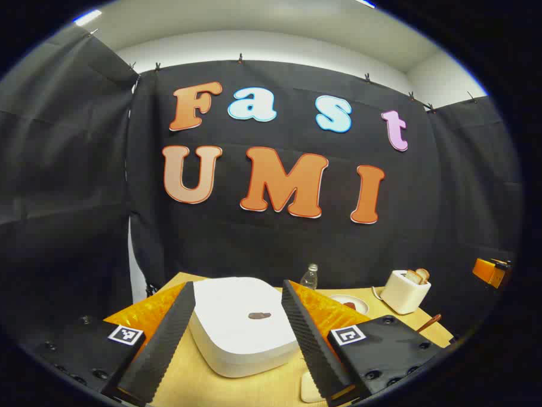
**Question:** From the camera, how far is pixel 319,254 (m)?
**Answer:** 0.883 m.

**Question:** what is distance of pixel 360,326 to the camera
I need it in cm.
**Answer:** 6.9 cm or so.

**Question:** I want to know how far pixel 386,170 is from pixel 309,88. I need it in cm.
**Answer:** ~62.0 cm

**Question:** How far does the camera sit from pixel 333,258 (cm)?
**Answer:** 88.5 cm, roughly.

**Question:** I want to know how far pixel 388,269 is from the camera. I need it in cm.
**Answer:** Estimated at 88.4 cm.

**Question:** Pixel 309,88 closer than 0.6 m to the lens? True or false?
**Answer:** false

